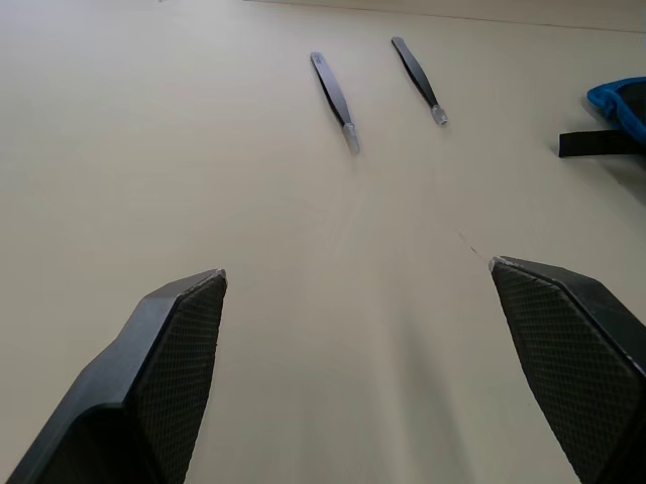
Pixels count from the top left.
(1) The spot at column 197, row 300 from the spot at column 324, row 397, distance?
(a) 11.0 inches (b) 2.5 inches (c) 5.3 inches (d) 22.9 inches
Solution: (b) 2.5 inches
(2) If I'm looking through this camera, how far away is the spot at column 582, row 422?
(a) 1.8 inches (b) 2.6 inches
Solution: (b) 2.6 inches
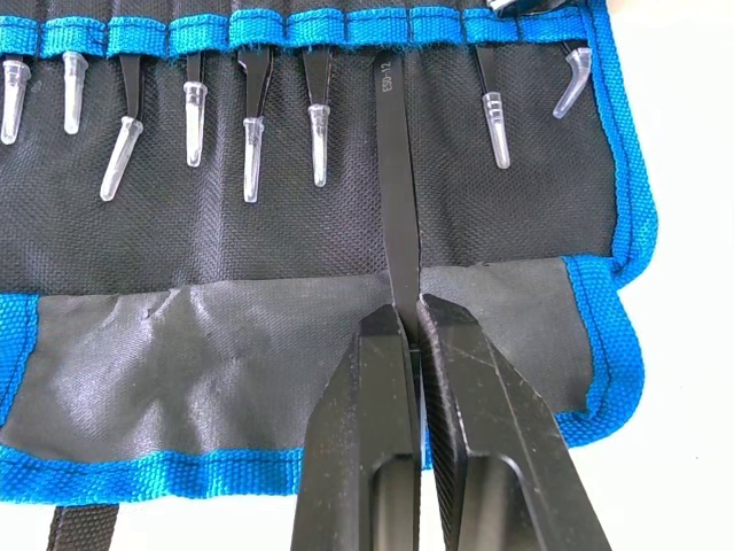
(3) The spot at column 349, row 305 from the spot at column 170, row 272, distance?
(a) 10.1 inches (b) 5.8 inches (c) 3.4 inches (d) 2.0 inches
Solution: (d) 2.0 inches
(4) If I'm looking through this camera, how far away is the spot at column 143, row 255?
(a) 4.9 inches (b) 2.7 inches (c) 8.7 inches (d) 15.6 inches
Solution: (a) 4.9 inches
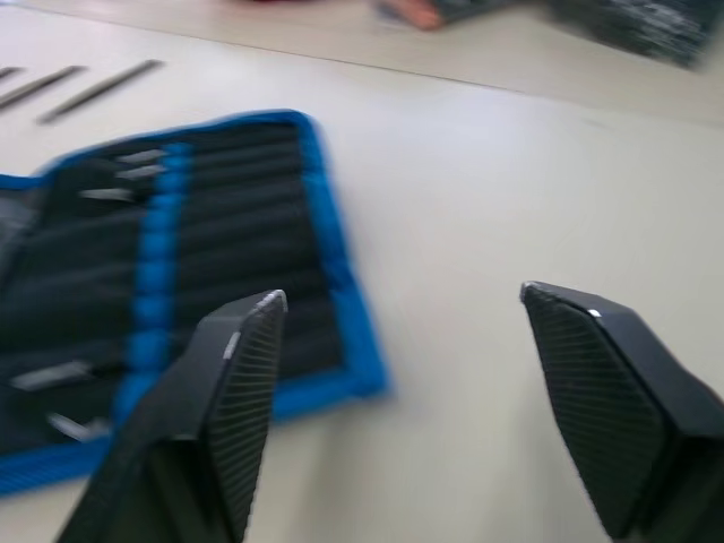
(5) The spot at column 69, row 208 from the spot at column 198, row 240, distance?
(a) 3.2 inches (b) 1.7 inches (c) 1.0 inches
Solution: (a) 3.2 inches
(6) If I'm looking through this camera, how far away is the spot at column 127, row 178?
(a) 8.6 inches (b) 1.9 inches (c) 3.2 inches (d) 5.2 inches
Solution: (a) 8.6 inches
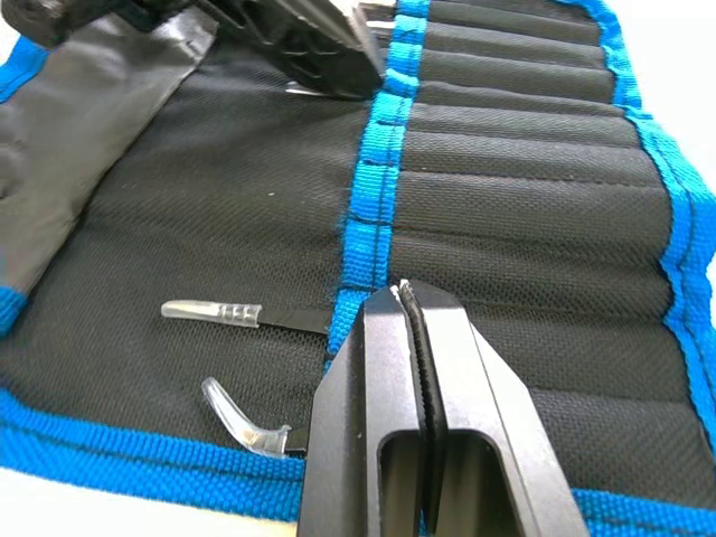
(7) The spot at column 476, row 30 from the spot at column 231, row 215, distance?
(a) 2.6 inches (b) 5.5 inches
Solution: (b) 5.5 inches
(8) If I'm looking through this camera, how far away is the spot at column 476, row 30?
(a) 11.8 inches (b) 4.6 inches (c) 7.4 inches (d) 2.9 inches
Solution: (c) 7.4 inches
